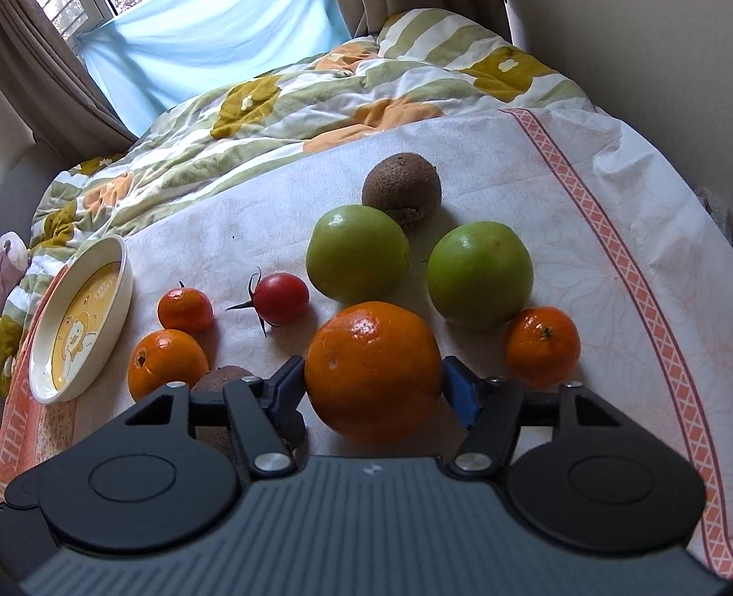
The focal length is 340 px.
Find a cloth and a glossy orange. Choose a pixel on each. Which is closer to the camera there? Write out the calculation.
Cloth: at (164, 52), depth ≈ 104.1 cm
Glossy orange: at (372, 363), depth ≈ 11.0 cm
Comparison: 11.0 < 104.1
Answer: glossy orange
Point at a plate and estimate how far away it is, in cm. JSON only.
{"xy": [82, 319], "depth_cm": 27.7}
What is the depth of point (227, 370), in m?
0.15
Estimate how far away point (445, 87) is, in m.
0.61
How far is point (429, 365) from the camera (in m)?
0.12
